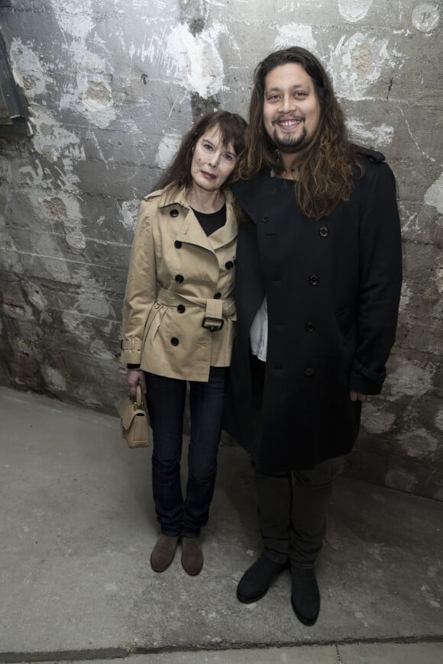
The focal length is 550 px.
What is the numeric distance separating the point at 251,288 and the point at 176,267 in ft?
0.90

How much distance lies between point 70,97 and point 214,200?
1.05 m

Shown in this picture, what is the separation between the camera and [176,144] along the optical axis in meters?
2.39

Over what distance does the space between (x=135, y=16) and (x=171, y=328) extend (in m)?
1.29

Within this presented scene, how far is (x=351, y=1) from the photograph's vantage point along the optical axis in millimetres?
1939

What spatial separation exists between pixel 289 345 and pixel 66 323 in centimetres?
173

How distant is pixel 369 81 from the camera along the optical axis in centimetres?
204

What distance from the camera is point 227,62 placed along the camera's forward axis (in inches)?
85.7

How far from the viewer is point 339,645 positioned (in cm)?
202

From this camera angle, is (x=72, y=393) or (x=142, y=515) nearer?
(x=142, y=515)

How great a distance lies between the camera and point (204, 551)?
2.38 meters

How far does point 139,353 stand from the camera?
79.3 inches

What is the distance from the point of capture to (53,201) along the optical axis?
2.79 metres

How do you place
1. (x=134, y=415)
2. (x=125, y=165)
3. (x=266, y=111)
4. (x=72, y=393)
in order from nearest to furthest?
(x=266, y=111), (x=134, y=415), (x=125, y=165), (x=72, y=393)

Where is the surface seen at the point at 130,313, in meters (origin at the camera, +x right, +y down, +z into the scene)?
(-0.33, -0.07, 1.99)

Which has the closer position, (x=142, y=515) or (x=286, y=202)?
(x=286, y=202)

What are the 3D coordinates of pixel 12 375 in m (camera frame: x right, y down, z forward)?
(-1.31, 0.27, 3.46)

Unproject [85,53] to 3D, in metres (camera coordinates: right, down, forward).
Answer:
(-0.58, -1.19, 2.36)

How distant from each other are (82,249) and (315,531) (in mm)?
1774

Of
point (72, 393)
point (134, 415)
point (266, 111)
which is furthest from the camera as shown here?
point (72, 393)

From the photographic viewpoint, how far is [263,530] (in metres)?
2.18

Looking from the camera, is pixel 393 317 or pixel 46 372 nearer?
pixel 393 317

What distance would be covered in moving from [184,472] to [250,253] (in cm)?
145
